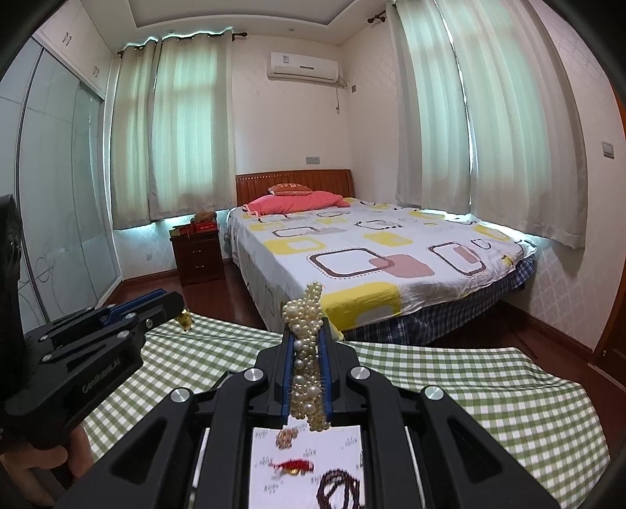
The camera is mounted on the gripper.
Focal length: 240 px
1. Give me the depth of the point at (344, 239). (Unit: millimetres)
About 1035 millimetres.
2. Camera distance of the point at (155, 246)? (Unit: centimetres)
Looks like 219.0 centimetres.
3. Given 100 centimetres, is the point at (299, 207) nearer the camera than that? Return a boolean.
False
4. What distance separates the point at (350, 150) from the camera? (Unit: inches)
Approximately 106.0 inches.
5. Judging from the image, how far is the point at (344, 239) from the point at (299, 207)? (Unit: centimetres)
I'd say 113.3 centimetres.
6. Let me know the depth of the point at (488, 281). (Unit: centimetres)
I'd estimate 77.2 centimetres.
